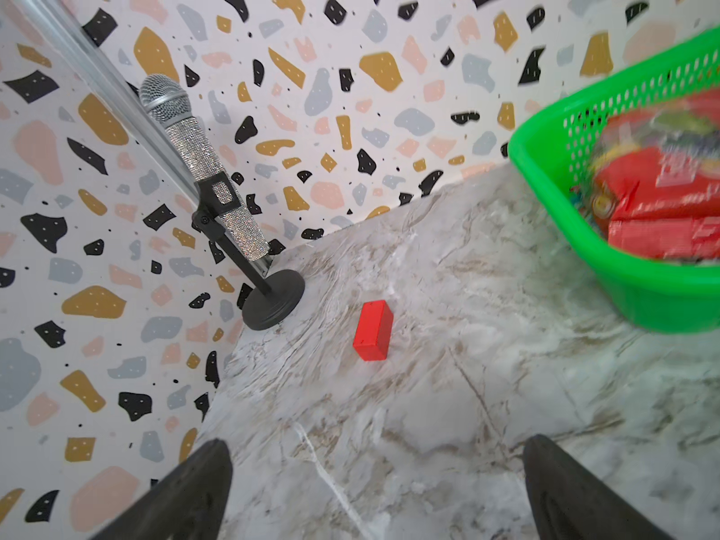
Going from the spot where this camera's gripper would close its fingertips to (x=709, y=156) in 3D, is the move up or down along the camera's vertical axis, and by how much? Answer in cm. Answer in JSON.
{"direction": "up", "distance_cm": 12.4}

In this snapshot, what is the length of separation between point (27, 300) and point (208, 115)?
30.9cm

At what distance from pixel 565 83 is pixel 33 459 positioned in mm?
751

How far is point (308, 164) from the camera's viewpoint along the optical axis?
513 mm

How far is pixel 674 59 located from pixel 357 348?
1.330 feet

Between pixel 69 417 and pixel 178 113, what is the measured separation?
33.8 cm

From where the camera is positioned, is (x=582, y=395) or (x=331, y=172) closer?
(x=582, y=395)

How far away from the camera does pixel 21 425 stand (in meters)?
0.31

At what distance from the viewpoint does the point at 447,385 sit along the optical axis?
0.27m

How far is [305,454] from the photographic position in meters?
0.28

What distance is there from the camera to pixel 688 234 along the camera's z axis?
18.8 centimetres

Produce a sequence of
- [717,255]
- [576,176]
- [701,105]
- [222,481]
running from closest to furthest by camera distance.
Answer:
[222,481] < [717,255] < [701,105] < [576,176]

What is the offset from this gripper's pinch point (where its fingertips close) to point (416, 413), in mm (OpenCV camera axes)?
(46, 66, 170)

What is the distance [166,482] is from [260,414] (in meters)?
0.29

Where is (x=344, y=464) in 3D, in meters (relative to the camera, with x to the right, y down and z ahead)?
(-0.013, 0.161, 0.263)

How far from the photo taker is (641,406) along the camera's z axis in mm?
194

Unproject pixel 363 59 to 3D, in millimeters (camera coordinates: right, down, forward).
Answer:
(7, -269, 425)

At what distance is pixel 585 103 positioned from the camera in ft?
1.00

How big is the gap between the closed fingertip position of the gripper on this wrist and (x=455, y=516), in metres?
0.17

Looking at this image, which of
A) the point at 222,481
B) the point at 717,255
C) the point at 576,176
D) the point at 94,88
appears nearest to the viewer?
the point at 222,481

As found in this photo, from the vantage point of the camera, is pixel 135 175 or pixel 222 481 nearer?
pixel 222 481

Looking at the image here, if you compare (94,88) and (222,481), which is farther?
(94,88)

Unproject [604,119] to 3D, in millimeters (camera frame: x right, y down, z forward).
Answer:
(256, -147, 309)

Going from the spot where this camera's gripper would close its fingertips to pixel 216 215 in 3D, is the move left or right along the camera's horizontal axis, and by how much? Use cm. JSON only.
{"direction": "left", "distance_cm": 19.4}

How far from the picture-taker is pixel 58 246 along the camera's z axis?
1.233 feet

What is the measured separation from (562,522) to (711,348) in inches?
9.03

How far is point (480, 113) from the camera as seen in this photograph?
450 mm
